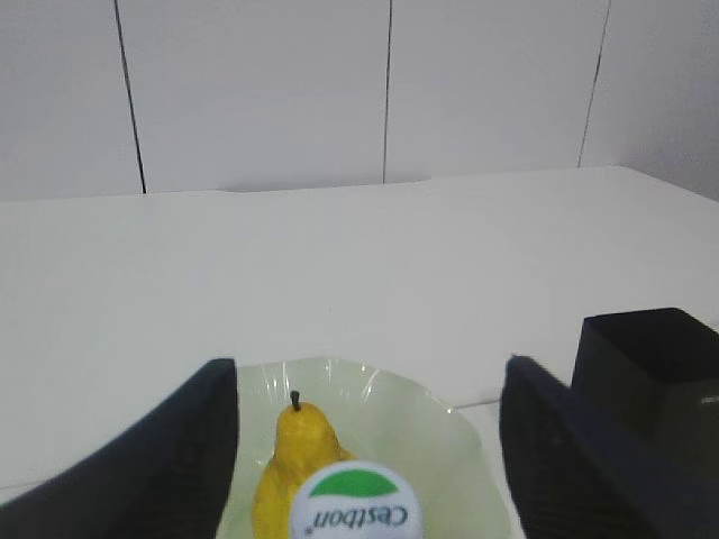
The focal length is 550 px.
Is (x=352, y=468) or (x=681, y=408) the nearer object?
(x=352, y=468)

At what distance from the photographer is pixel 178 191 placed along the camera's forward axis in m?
0.910

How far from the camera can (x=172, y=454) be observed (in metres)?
0.083

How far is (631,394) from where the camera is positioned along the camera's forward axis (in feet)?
1.049

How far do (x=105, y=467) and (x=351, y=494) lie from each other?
7.1cm

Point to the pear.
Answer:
(294, 449)

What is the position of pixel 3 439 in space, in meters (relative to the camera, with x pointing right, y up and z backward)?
(-0.254, -0.135, -0.396)

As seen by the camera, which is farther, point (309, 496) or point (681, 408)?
point (681, 408)

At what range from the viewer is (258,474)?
1.178ft

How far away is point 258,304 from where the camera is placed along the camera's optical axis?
22.67 inches

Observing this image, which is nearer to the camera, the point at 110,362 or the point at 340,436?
the point at 340,436

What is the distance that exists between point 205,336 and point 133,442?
453mm

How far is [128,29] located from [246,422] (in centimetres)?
65.1

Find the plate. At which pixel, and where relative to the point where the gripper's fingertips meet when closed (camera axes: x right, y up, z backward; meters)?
[428, 421], offset (0.041, -0.078, -0.235)

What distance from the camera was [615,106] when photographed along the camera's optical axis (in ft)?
3.328

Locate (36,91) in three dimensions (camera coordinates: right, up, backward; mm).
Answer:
(-462, 227, -794)

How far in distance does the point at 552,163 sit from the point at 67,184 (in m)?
0.833

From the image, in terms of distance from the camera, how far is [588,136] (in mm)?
1031

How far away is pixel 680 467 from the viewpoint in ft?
1.078
